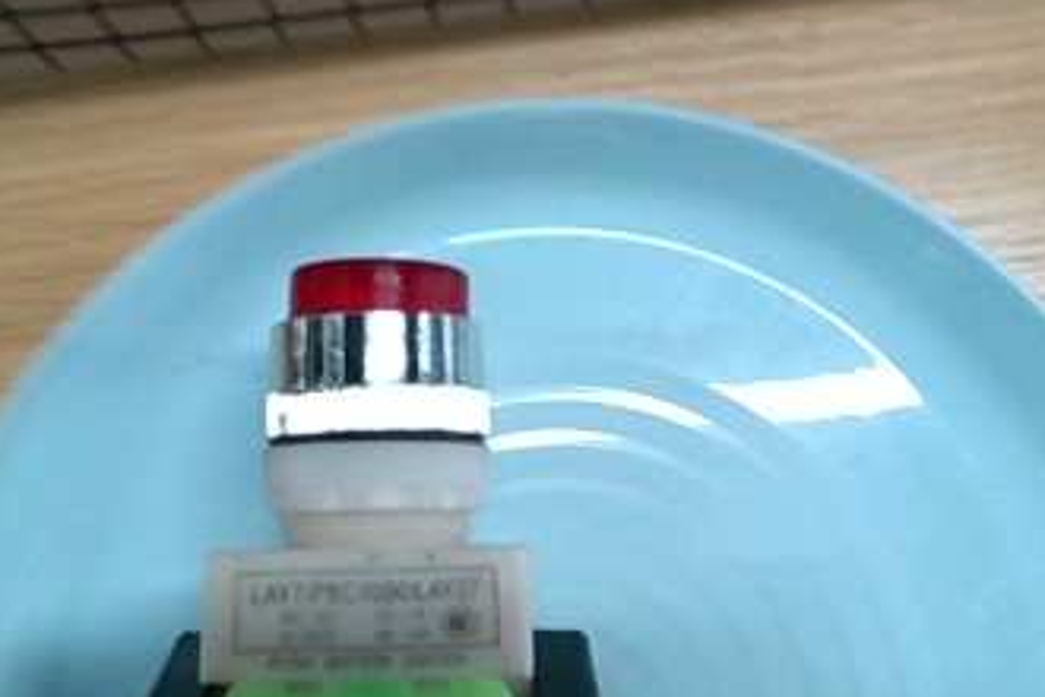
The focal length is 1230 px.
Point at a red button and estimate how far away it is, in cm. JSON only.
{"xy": [346, 286], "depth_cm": 14.8}
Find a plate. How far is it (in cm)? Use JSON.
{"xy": [869, 543], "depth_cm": 18.7}
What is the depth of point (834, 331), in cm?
19.2
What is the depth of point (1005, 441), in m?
0.187
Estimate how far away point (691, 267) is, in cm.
19.4
